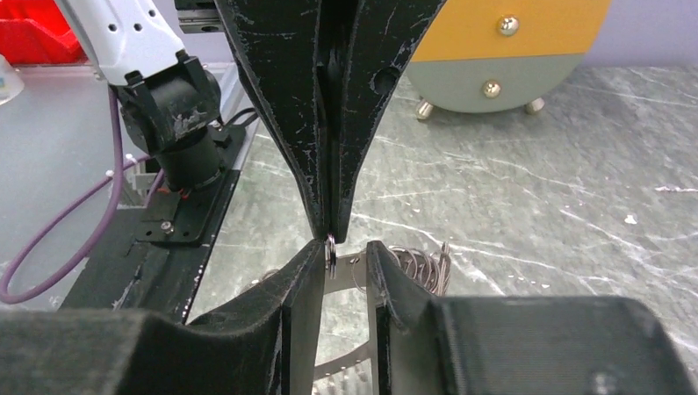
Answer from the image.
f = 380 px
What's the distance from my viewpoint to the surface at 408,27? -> 3.5 inches
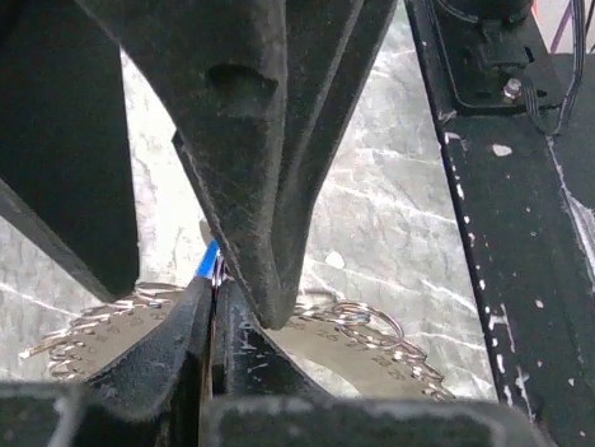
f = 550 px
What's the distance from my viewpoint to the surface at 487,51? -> 15.0 inches
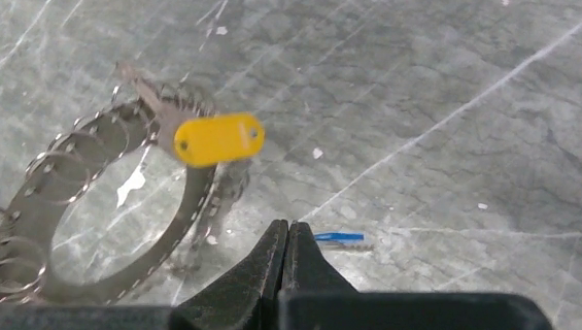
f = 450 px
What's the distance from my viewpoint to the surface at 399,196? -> 9.8 inches
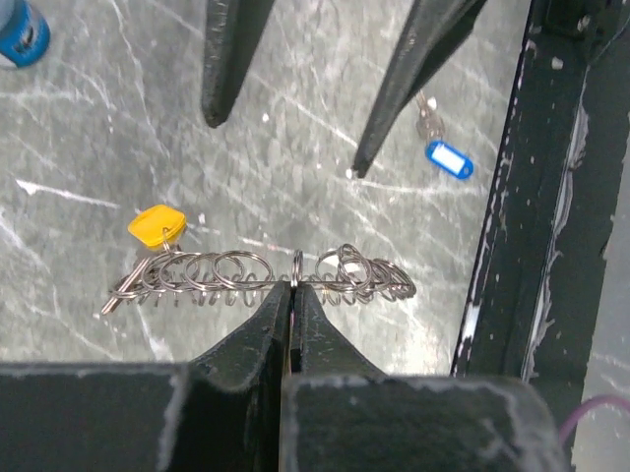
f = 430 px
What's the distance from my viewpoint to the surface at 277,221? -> 15.5 inches
